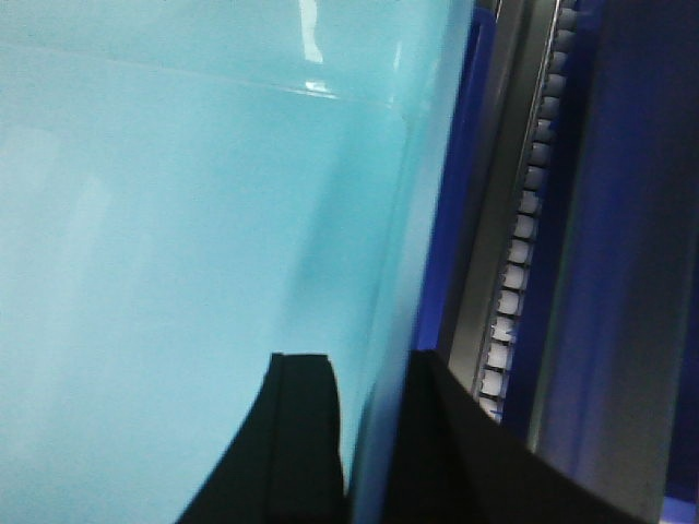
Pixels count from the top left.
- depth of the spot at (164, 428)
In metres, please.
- 0.20 m.
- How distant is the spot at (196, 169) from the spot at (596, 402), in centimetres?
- 17 cm.
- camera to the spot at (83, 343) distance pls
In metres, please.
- 0.20 m.
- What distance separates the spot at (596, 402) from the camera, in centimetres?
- 20 cm.
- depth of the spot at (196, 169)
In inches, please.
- 8 in.
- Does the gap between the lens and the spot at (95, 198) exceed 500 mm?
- No.
